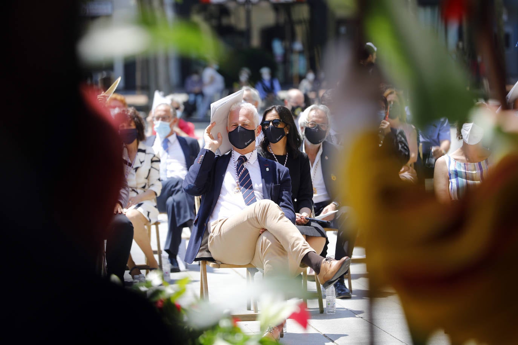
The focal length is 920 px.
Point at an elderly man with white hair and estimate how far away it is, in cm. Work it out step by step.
Position in the image: (249, 206)
Opposite edges: (205, 130), (325, 285)
Apparent span = √((325 − 205)² + (285 − 130)²) = 196 px
Real span ≈ 103.9 cm
Depth = focal length × real span ÷ apparent span = 920 × 103.9 ÷ 196 = 487.7 cm
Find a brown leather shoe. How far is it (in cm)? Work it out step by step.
Position in the image: (332, 270)
Opposite edges: (318, 281), (348, 257)
Apparent span = √((348 − 318)² + (281 − 257)²) = 38 px
Real span ≈ 18.7 cm
Depth = focal length × real span ÷ apparent span = 920 × 18.7 ÷ 38 = 452.7 cm
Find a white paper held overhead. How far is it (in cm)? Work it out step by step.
Position in the image: (222, 119)
Opposite edges: (217, 154), (227, 95)
Apparent span = √((227 − 217)² + (154 − 95)²) = 60 px
Real span ≈ 31.7 cm
Depth = focal length × real span ÷ apparent span = 920 × 31.7 ÷ 60 = 486.1 cm
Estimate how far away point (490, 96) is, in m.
2.35
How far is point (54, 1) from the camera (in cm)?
238.4
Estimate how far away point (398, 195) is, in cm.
238.4
